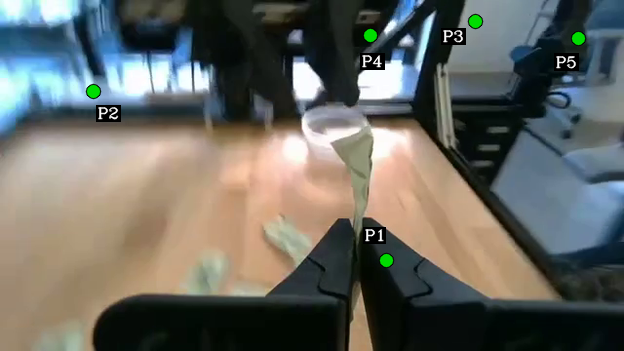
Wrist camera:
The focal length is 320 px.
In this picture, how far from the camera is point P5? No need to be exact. Roughly 53 cm.
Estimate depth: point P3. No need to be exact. Roughly 287 cm.
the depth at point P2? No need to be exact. Roughly 65 cm.
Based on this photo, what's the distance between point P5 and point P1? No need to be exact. Roughly 68 cm.
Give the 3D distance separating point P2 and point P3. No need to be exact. Roughly 321 cm.
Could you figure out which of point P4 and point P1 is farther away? Point P4.
